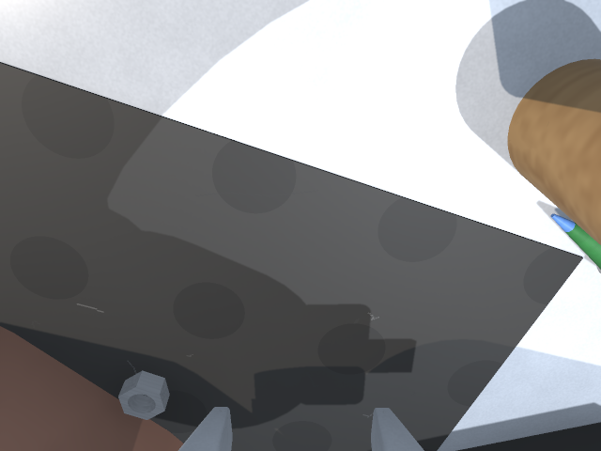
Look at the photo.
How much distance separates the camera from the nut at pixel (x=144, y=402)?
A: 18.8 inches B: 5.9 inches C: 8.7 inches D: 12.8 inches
B: 5.9 inches

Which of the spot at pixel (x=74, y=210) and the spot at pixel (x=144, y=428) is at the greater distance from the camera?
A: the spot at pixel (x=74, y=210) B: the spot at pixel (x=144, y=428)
B: the spot at pixel (x=144, y=428)

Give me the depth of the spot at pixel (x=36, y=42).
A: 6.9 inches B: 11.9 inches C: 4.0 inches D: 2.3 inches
C: 4.0 inches

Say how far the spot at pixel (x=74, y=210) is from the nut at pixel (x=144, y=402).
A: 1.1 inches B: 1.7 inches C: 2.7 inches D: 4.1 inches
C: 2.7 inches

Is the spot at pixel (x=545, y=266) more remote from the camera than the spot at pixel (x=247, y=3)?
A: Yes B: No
A: Yes

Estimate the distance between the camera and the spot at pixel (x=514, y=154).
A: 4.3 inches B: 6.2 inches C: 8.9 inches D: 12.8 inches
A: 4.3 inches

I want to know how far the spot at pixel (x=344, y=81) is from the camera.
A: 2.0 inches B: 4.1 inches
B: 4.1 inches

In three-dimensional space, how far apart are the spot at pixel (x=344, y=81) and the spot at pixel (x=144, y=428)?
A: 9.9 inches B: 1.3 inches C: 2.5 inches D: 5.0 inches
D: 5.0 inches

